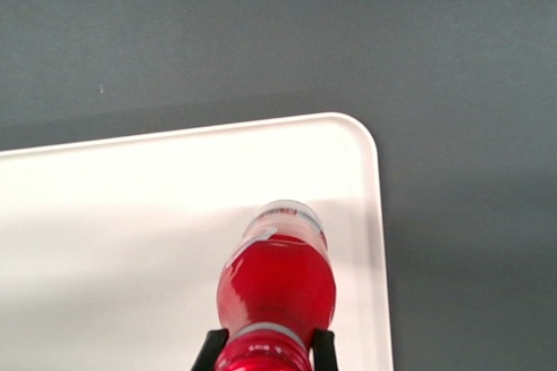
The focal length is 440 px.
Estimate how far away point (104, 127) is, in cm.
33.8
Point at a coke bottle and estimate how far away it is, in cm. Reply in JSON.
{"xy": [273, 293], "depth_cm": 16.2}
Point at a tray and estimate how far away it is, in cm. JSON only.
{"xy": [94, 261], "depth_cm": 36.0}
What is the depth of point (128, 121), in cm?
33.7
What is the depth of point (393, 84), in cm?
32.9
